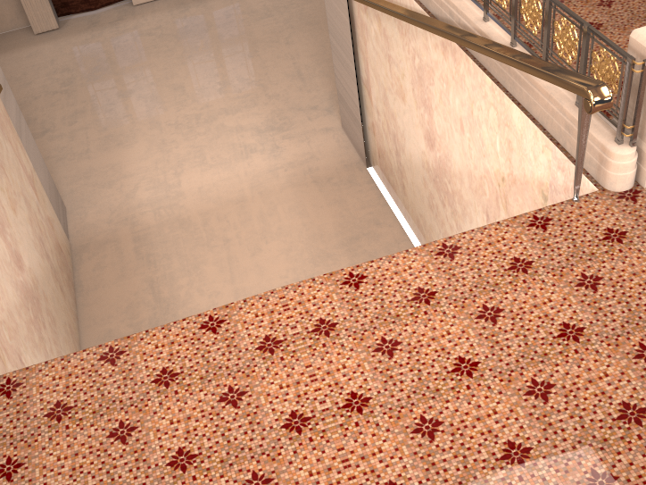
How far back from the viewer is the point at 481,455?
3.46 m

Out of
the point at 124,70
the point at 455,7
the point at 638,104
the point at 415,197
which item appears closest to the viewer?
the point at 638,104

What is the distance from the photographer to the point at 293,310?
430 centimetres

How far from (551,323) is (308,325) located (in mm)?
1259

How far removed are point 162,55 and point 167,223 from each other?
462cm

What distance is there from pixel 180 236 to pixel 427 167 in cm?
342

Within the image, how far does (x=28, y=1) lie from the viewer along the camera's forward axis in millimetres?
14426

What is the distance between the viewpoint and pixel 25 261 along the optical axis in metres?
7.32

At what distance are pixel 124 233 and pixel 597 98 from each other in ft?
23.3

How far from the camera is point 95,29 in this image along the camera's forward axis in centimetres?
1466

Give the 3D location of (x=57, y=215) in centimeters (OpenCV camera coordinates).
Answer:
(-329, -33, 976)

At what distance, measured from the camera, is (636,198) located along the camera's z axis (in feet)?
15.1

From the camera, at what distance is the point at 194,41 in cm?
1374

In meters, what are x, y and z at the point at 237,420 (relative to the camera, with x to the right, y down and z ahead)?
(-0.42, 0.87, 3.78)

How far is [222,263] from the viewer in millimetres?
9273

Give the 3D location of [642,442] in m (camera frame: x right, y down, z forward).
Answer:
(1.40, 0.87, 3.40)

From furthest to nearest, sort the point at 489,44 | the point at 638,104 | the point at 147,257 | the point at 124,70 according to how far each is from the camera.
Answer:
1. the point at 124,70
2. the point at 147,257
3. the point at 489,44
4. the point at 638,104

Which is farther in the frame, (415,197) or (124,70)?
(124,70)

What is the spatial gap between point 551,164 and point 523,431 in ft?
7.43

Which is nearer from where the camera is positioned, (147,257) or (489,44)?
(489,44)

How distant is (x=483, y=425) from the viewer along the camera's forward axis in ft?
11.7

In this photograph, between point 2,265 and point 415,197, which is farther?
point 415,197

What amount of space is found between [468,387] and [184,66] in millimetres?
10448
